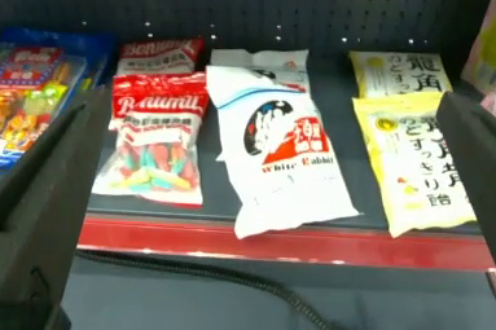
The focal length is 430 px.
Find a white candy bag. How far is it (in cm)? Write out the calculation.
Pixel: (279, 154)
Edges: (269, 78), (297, 227)
Span in the image = sqrt((297 - 269)^2 + (227 - 78)^2) = 152 px
Real span ≈ 14.7 cm
Distance from the camera = focal length * real span / span in the image = 430 * 14.7 / 152 = 41.6 cm
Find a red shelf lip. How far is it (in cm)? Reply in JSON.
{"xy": [351, 246], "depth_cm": 38.3}
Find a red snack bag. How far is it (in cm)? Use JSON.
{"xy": [149, 171], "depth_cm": 40.9}
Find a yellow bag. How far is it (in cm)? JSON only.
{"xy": [425, 201], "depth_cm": 38.6}
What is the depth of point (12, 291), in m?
0.07
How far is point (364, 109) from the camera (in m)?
0.46
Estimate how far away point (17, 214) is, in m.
0.08
